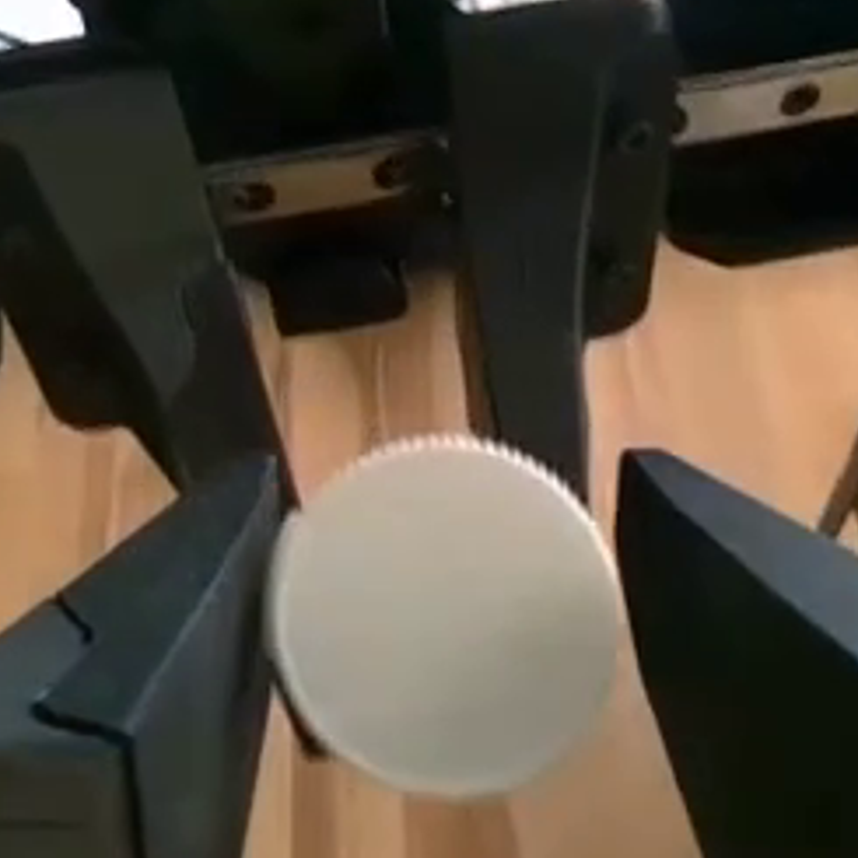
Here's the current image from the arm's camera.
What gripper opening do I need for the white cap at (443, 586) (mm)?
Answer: Something like 27 millimetres.
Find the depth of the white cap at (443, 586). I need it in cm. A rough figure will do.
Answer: Looks like 9 centimetres.
